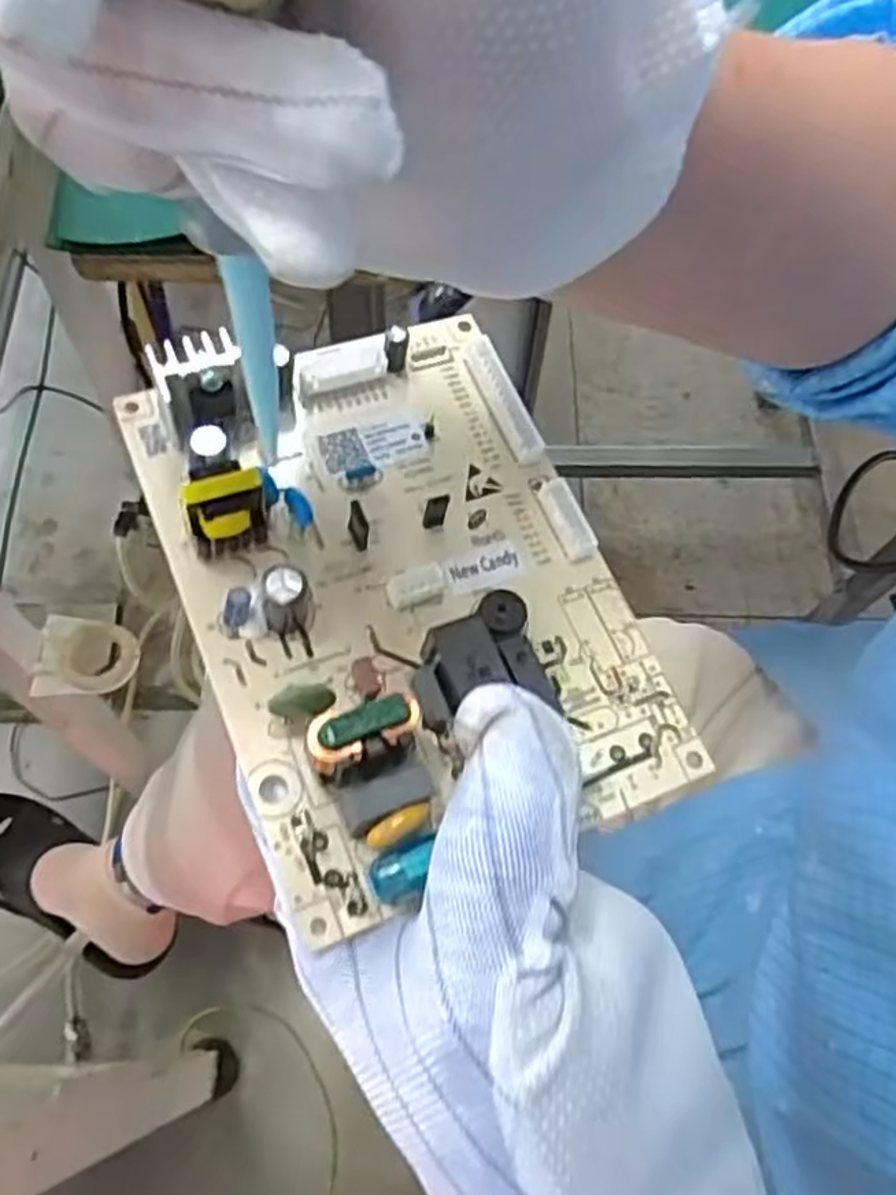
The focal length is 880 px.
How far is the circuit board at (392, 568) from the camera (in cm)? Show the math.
Edges: (147, 389), (381, 921)
Real size: about 13.5 cm
Size in the image = sqrt((381 - 147)^2 + (921 - 389)^2) = 581 px
Depth = focal length * real size / size in the image = 880 * 13.5 / 581 = 20.4 cm
